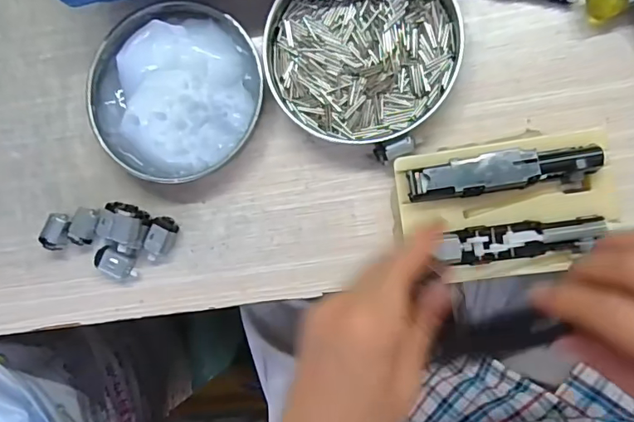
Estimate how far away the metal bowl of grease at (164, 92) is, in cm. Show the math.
Edge pixels: (172, 1), (172, 185)
True size ≈ 13.6 cm
Apparent size = 185 − 1 = 184 px
Focal length ≈ 500 px
Depth = focal length × true size ÷ apparent size = 500 × 13.6 ÷ 184 = 37.0 cm
